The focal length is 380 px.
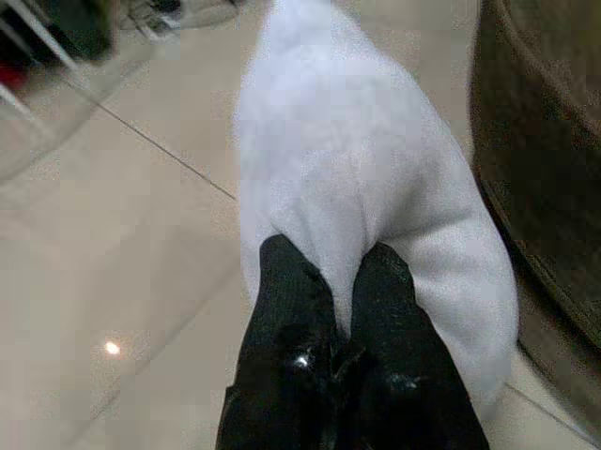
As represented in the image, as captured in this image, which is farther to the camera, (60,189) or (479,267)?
(60,189)

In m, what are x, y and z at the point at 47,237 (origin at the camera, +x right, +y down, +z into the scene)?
(-0.534, 0.035, 0.795)

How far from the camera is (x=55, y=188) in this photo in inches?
33.96

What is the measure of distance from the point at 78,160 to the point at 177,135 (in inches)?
10.21

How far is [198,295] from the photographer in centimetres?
61.7

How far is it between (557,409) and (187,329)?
1.602 feet

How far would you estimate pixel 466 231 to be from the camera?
0.332ft

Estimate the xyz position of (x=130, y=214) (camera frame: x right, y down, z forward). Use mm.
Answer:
(-345, -14, 767)

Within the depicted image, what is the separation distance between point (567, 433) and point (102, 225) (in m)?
0.805

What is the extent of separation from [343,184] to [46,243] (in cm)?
89.5

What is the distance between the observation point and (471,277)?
0.333 ft

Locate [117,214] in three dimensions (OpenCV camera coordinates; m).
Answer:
(-0.376, -0.014, 0.776)

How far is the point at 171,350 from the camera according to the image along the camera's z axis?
57.9 centimetres

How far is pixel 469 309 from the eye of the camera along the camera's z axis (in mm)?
100

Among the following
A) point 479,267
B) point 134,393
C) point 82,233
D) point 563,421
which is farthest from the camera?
point 82,233

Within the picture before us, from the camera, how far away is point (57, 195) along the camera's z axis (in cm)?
84.9

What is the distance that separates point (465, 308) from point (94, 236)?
2.657 ft

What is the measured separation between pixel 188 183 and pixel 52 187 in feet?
1.186

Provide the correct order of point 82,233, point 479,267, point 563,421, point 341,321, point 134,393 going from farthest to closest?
point 82,233
point 134,393
point 563,421
point 479,267
point 341,321

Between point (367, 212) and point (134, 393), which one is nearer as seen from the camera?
point (367, 212)

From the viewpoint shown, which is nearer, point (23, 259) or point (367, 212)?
point (367, 212)

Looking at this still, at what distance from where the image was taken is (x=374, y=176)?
79 mm

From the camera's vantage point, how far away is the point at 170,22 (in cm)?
108.9
